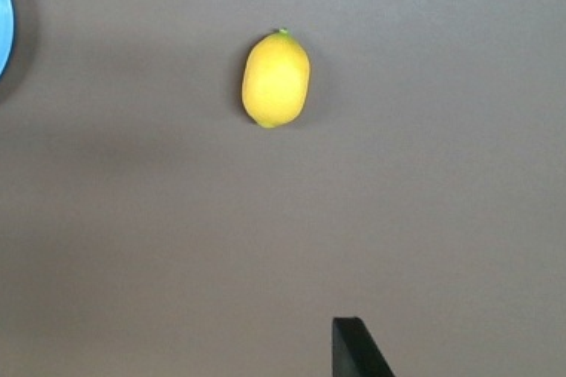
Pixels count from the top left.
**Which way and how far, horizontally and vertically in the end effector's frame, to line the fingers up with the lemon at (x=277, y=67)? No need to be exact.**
8 cm right and 6 cm up

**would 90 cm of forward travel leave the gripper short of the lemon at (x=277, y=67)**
nope

